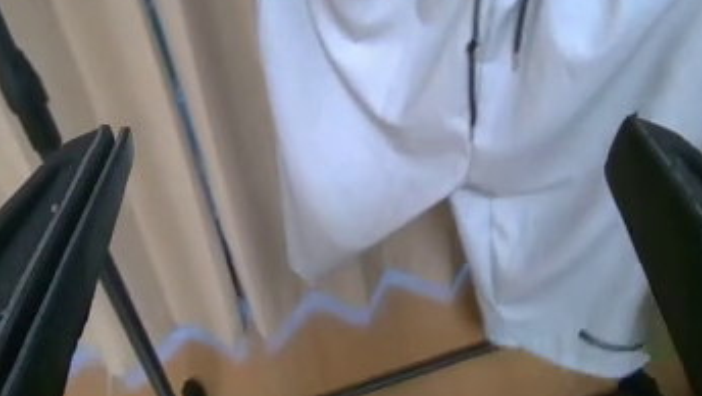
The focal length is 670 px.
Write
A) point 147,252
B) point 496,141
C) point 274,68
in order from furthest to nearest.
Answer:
point 147,252 > point 274,68 > point 496,141

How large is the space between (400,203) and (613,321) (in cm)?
26.2

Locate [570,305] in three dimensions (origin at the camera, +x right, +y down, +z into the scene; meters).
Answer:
(0.239, 0.117, 0.748)

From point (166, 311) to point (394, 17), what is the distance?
803 mm

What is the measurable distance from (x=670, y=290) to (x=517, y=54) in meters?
0.45

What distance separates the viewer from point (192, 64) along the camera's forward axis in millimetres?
813

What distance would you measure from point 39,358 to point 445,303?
1.23 m

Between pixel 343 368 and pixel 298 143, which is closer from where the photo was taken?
pixel 298 143

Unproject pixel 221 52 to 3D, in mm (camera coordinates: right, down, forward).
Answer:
(-170, -190, 846)

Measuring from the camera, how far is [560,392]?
117.0cm

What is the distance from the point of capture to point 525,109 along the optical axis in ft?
1.91

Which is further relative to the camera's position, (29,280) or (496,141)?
(496,141)

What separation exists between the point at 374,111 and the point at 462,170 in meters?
0.12

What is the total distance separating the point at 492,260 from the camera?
818mm

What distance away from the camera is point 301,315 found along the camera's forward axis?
1301 millimetres

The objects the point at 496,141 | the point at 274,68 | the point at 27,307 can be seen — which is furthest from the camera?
the point at 274,68

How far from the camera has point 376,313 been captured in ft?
4.29

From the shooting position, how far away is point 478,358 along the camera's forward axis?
1.23 m

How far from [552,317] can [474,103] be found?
303mm

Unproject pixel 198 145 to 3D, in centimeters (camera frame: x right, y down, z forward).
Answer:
(-21.6, -7.5, 92.4)

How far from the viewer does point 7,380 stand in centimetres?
9.7

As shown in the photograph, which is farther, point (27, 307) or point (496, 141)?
point (496, 141)

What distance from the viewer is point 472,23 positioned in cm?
56.9
